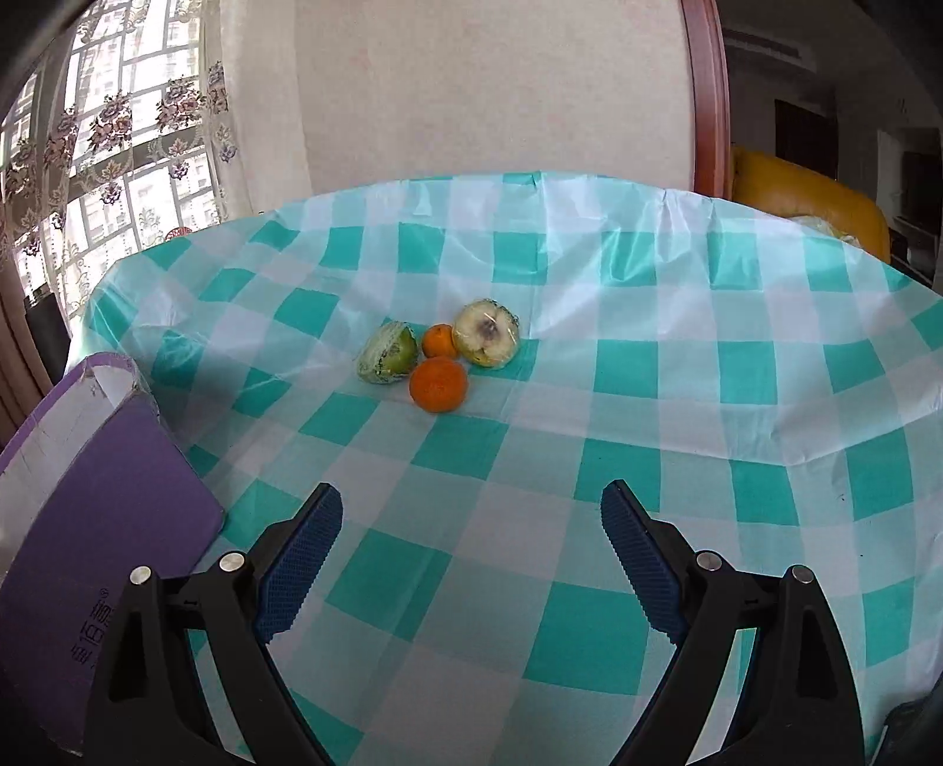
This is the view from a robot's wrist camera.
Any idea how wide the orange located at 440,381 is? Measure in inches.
Probably around 1.8 inches.
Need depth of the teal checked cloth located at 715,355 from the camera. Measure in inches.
Around 10.4 inches.
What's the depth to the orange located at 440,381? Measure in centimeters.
Approximately 27.1 centimeters.
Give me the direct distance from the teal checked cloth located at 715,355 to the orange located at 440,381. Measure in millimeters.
They're about 236 millimeters apart.
